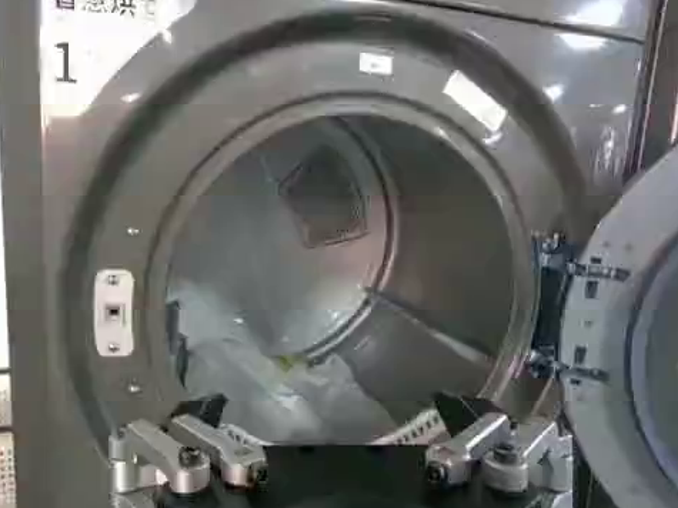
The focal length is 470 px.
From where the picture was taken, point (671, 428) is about 0.254 m away.
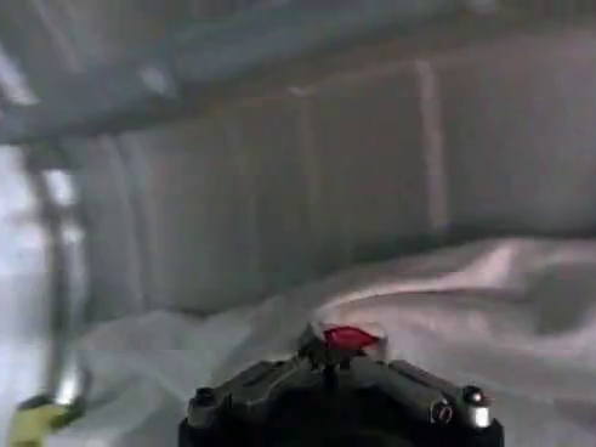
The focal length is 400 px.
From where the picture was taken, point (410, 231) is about 0.216 m away.
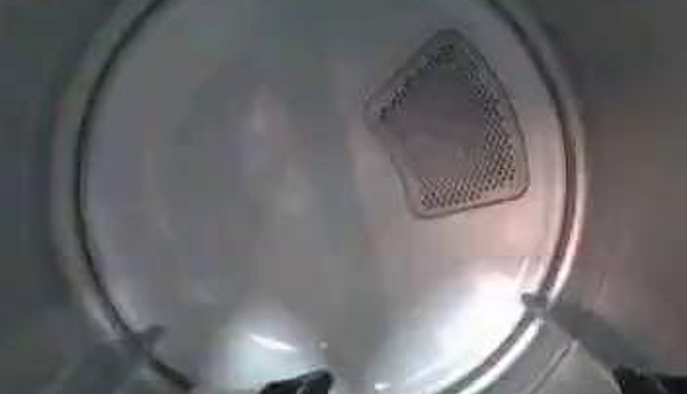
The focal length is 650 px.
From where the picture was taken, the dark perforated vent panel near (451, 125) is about 0.732 m away.
